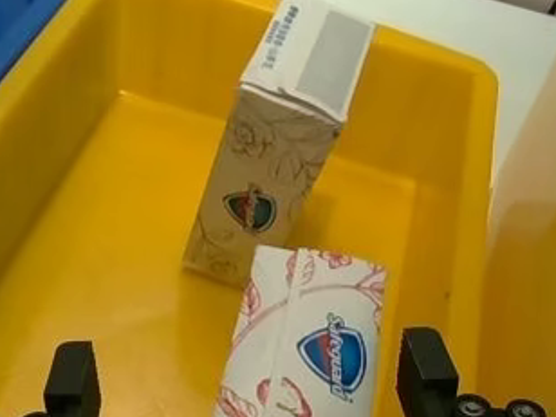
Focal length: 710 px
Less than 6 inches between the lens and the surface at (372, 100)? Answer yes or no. No
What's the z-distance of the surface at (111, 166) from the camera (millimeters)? That's 332 millimeters.
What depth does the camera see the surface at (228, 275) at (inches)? 11.5 inches.
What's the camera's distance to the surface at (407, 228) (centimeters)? It's about 34.2 centimeters away.
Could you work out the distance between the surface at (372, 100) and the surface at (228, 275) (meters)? About 0.110 meters apart.
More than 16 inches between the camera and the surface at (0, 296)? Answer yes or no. No
